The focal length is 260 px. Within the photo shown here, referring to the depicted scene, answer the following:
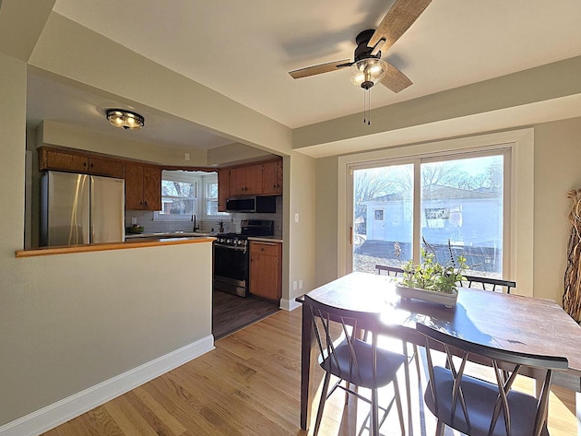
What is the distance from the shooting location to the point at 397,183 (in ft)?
11.2

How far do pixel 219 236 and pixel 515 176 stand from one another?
403cm

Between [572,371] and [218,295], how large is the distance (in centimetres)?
399

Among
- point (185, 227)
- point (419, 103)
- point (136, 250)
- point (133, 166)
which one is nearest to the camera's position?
point (136, 250)

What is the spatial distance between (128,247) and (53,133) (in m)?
2.76

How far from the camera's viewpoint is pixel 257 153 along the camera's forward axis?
159 inches

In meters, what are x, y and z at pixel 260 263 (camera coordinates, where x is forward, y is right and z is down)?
(3.93, -0.46, 0.70)

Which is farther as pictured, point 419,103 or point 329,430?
point 419,103

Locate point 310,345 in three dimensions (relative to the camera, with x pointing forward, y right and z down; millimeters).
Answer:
(1555, 121, 776)

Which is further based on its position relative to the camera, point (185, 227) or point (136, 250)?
point (185, 227)

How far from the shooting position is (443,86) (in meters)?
2.38

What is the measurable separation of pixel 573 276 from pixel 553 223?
1.64 feet

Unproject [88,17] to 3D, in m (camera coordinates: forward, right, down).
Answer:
(1.59, -1.24, -1.24)

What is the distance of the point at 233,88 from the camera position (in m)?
2.46

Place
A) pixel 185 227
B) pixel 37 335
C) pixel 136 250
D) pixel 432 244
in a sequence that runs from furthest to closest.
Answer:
pixel 185 227 → pixel 432 244 → pixel 136 250 → pixel 37 335

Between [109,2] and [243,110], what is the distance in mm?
1432

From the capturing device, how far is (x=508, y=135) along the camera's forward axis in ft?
8.56

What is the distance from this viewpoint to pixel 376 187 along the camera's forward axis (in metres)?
3.58

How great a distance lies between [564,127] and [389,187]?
1685mm

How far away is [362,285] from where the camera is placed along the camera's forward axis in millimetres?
1983

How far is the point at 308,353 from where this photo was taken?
1.56 m

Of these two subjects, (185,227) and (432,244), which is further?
(185,227)

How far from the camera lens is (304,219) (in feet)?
12.6
